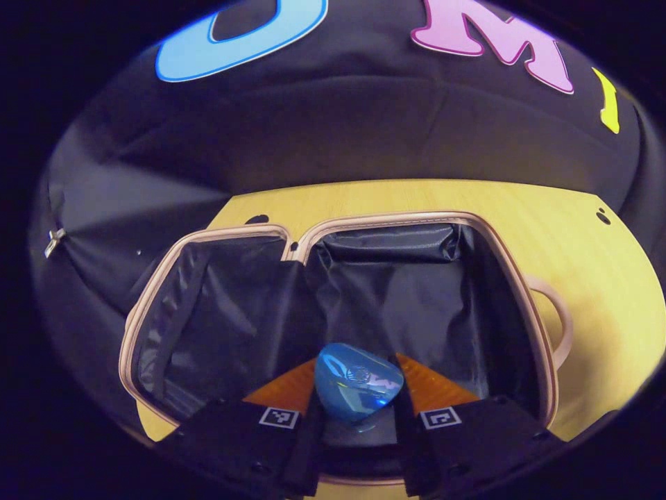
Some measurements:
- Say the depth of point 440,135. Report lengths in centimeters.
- 31.8 cm
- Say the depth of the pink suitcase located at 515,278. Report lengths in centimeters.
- 16.1 cm
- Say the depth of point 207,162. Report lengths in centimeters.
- 39.8 cm
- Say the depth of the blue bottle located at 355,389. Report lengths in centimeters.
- 8.8 cm
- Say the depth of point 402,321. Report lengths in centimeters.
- 22.7 cm
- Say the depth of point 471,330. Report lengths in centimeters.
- 19.6 cm
